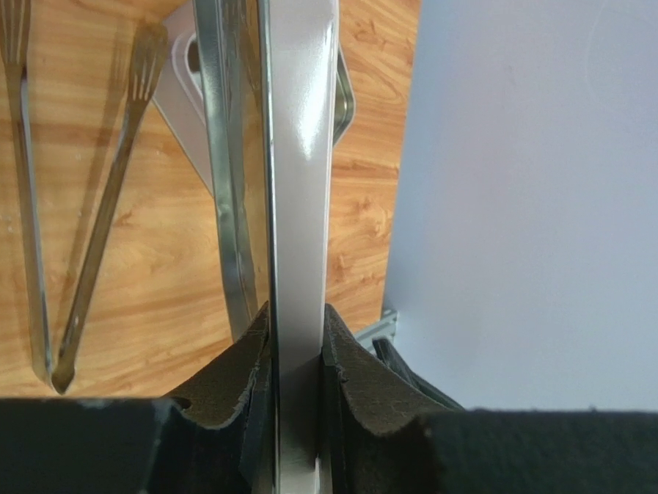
distance from camera to the illustrated tin lid seen at (298, 150) ... 89 millimetres
distance from camera to the spot at pixel (501, 266) ... 783 millimetres
distance from camera to the spot at pixel (598, 202) ... 700 millimetres
distance from camera to the spot at pixel (433, 212) ... 835 millimetres
distance from camera to the spot at pixel (544, 95) ... 722 millimetres
distance from camera to the spot at pixel (500, 373) ... 804 millimetres
